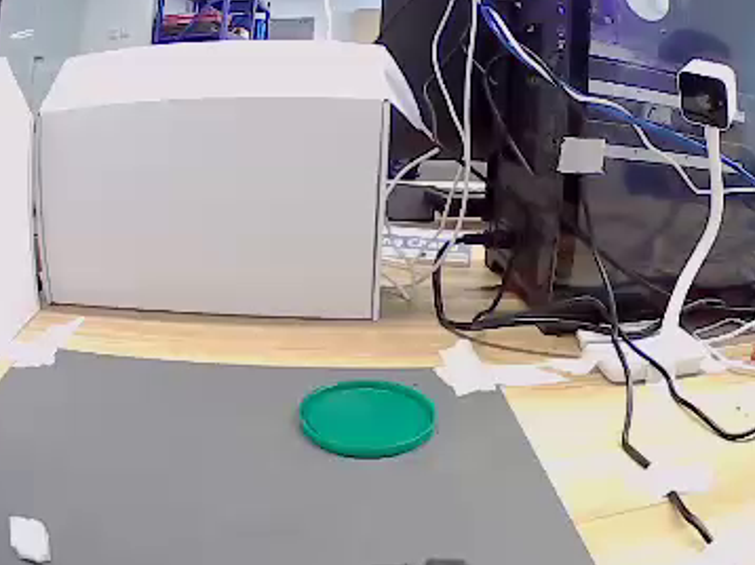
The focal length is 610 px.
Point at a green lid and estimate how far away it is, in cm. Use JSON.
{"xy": [368, 416], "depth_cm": 37.2}
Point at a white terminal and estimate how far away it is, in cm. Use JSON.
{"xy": [30, 538], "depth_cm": 18.3}
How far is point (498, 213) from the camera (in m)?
0.65
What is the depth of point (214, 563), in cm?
22.4
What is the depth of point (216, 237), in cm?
49.5
